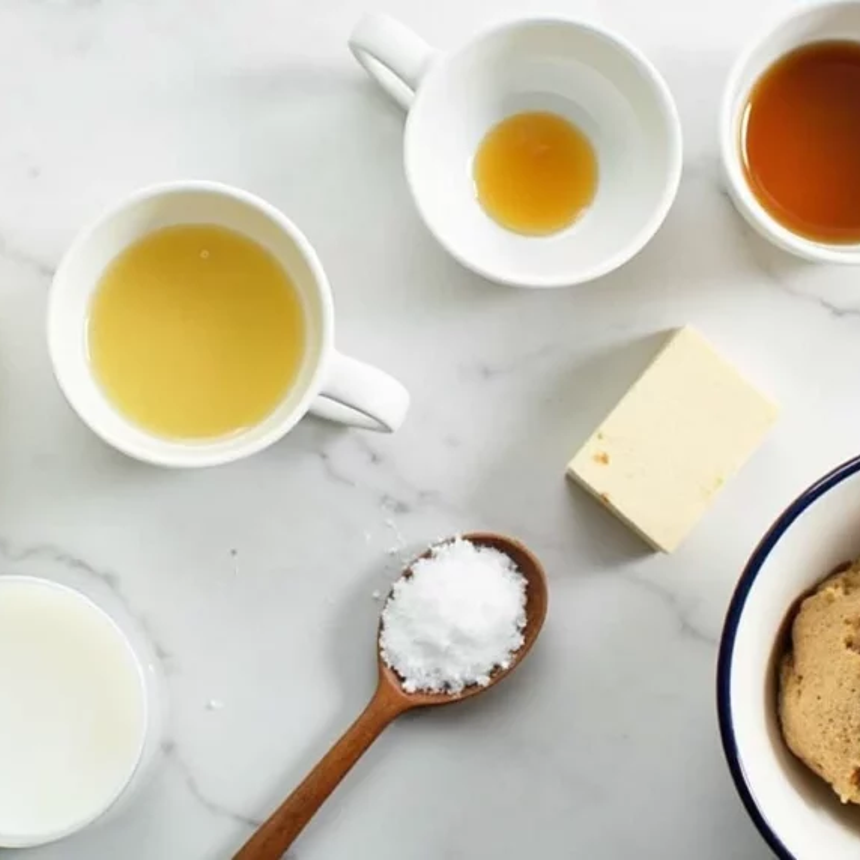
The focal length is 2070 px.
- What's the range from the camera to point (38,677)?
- approx. 60.4 cm
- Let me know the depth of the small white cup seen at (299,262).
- approx. 58.8 cm
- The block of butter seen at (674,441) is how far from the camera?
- approx. 60.3 cm
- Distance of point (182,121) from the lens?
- approx. 62.4 cm
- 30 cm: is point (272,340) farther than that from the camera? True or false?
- true
